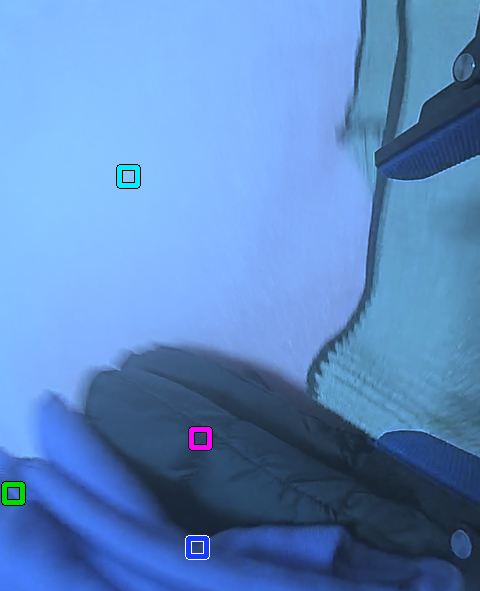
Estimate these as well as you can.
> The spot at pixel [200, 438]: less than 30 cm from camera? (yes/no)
yes
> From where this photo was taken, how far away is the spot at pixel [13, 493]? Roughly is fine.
approximately 16 cm
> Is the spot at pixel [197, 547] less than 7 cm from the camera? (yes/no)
no
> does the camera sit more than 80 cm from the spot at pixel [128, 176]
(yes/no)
no
